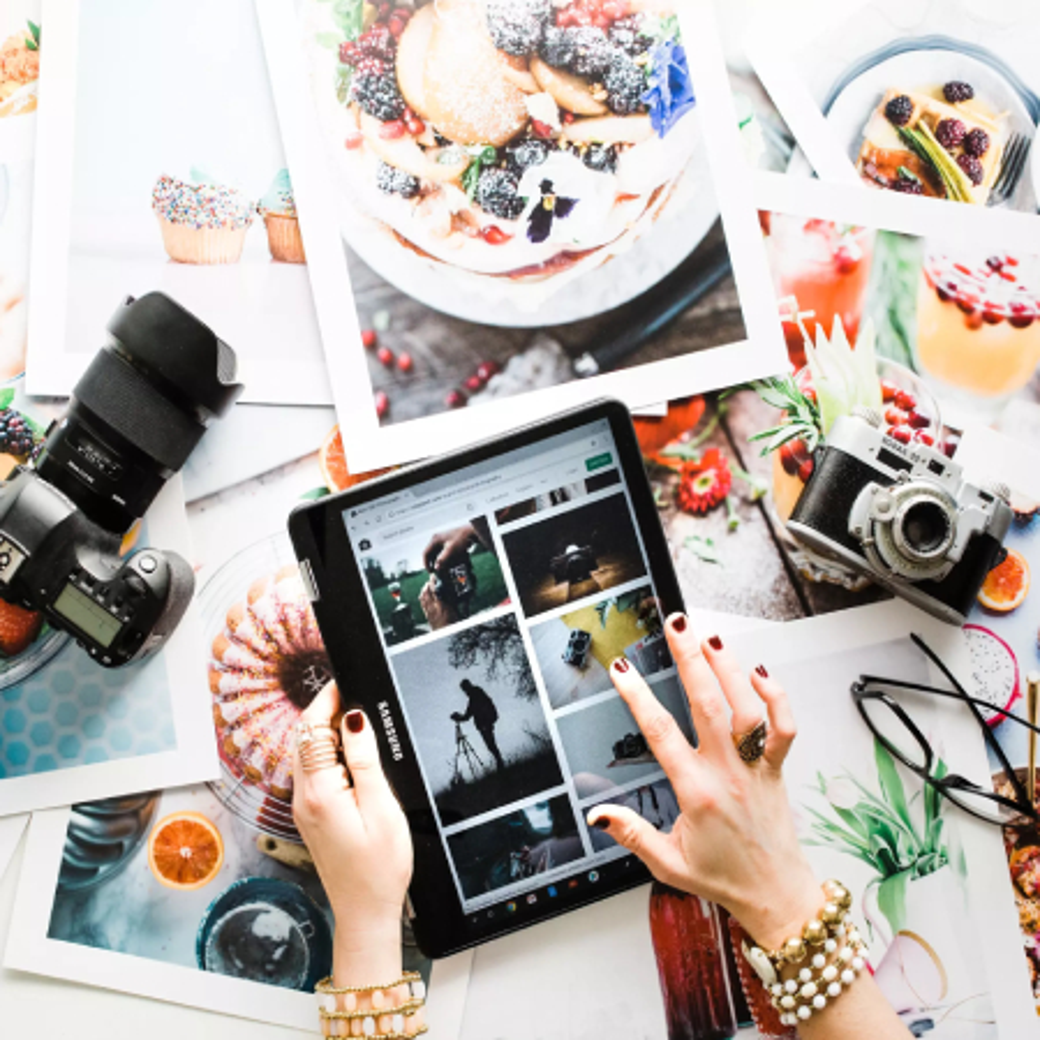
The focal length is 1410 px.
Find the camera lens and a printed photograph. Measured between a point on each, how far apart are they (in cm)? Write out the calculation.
Camera lens: pixel (139, 410), depth ≈ 82.4 cm
Printed photograph: pixel (195, 893), depth ≈ 87.3 cm
Difference across the image ≈ 29.6 cm
Depth difference = 87.3 − 82.4 = 4.9 cm
Total distance = √(difference across the image² + depth difference²) = √(29.6² + 4.9²) = 30.0 cm
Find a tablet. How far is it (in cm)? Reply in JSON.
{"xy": [502, 659], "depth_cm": 82.2}
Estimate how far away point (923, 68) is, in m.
0.91
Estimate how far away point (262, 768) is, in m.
0.88
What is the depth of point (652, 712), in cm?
79.9
